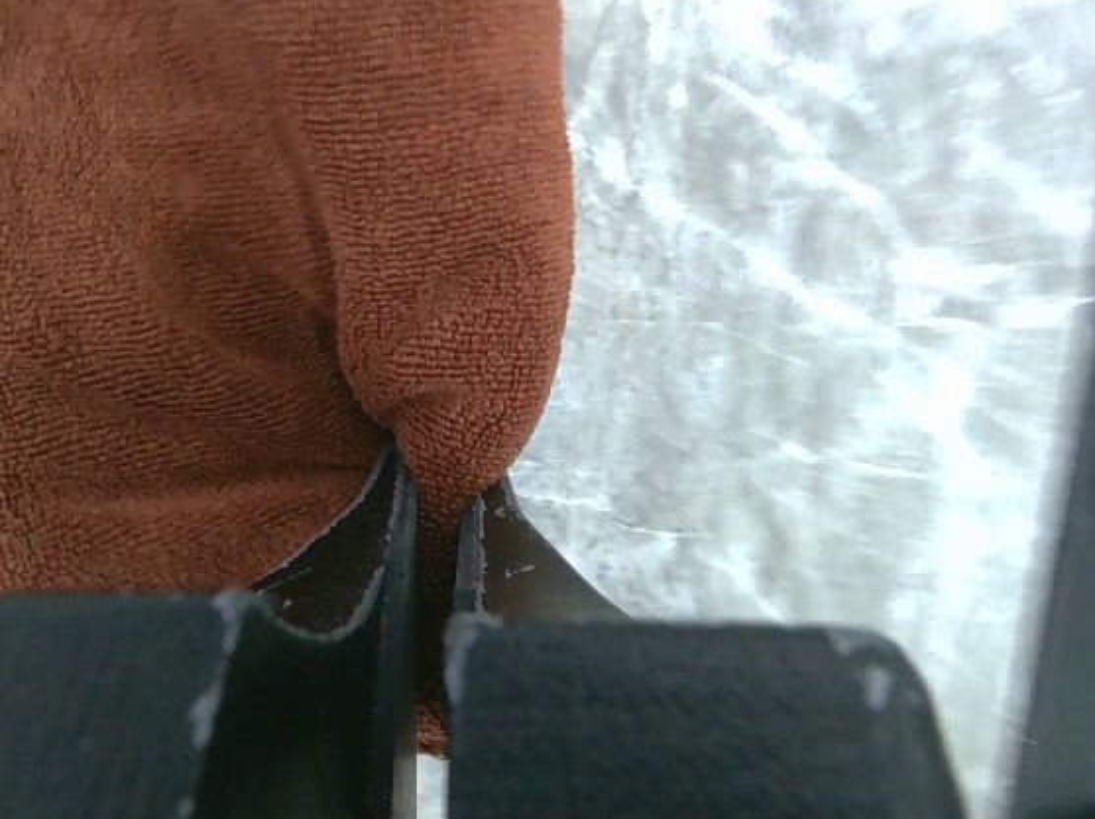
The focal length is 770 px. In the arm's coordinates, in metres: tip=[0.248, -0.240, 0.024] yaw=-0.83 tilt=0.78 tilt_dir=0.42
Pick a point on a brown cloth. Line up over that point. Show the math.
Brown cloth: pixel (219, 207)
Going straight down, the gripper lands at: (433, 444)
Offset right in the picture ~ -0.041 m
Offset up in the picture ~ 0.047 m
Picture right, in the arm's axes = (cos(yaw), sin(yaw)) = (cos(-0.83), sin(-0.83)) = (0.675, -0.738)
Picture up, in the arm's axes = (-sin(yaw), cos(yaw)) = (0.738, 0.675)
Move = offset right * picture right + offset up * picture up = -0.041 * (0.675, -0.738) + 0.047 * (0.738, 0.675) = (0.007, 0.062) m
Target = tip + move = (0.248, -0.240) + (0.007, 0.062) = (0.255, -0.178) m
Distance to move = sqrt(0.007**2 + 0.062**2) = 0.062 m
Already lined up (within 0.02 m)? 0.062 >= 0.02, so no
